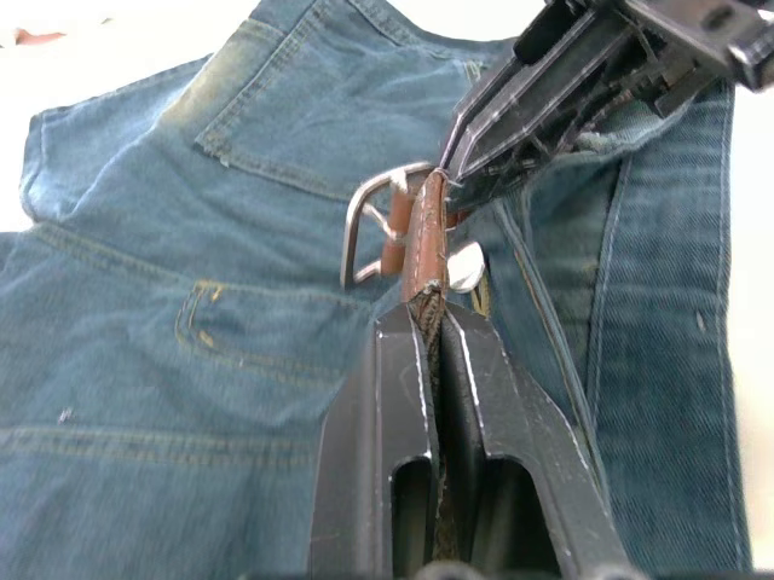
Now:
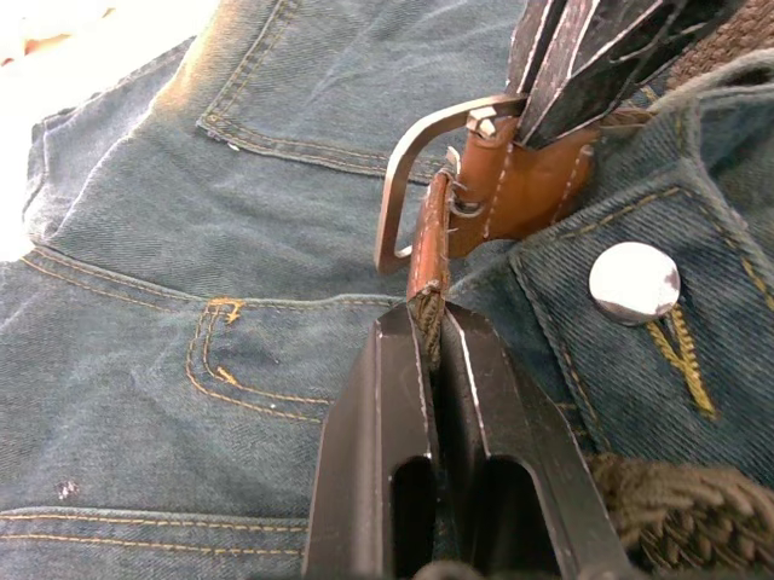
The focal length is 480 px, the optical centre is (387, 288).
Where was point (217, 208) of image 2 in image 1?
[207, 210]
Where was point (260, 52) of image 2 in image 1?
[254, 90]
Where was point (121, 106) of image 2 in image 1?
[117, 112]
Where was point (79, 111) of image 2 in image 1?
[77, 110]
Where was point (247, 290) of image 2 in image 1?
[228, 277]
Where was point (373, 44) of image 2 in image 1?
[345, 97]
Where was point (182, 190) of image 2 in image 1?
[177, 192]
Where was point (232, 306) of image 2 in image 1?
[216, 288]
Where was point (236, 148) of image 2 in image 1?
[226, 164]
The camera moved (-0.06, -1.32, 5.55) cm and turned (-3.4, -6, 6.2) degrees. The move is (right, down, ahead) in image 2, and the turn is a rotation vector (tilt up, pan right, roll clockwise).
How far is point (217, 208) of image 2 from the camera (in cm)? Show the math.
Same point in image 1: (207, 210)
Lens distortion: small
With the camera's turn undone = (207, 210) rotated by (3.4, 6, -6.2) degrees = (252, 200)
Shift in x = 252 - 217 = 35 px
Pixels from centre = 252 - 387 = -135 px
Depth = (focal length · move right - pixels from centre · move ahead) / shift = (480 · (-0.06) - (-135) · 5.55) / 35 = (-28.8 - (-749.25)) / 35 = 720.45 / 35 = 20.6 cm
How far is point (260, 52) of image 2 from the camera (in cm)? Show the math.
Same point in image 1: (254, 90)
Lens distortion: small
With the camera's turn undone = (254, 90) rotated by (3.4, 6, -6.2) degrees = (282, 74)
Shift in x = 282 - 260 = 22 px
Pixels from centre = 282 - 387 = -105 px
Depth = (focal length · move right - pixels from centre · move ahead) / shift = (480 · (-0.06) - (-105) · 5.55) / 22 = (-28.8 - (-582.75)) / 22 = 553.95 / 22 = 25.2 cm
